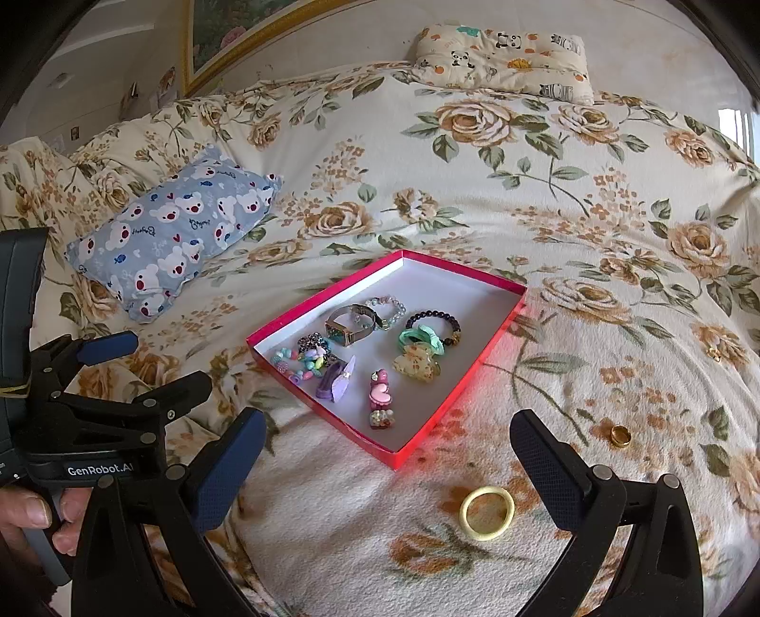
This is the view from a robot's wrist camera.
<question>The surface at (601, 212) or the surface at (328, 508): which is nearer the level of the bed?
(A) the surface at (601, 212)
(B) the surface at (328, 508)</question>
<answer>B</answer>
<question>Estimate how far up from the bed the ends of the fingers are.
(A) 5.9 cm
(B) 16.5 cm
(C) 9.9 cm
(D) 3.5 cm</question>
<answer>C</answer>
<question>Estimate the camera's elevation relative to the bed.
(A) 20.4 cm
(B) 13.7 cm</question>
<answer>A</answer>
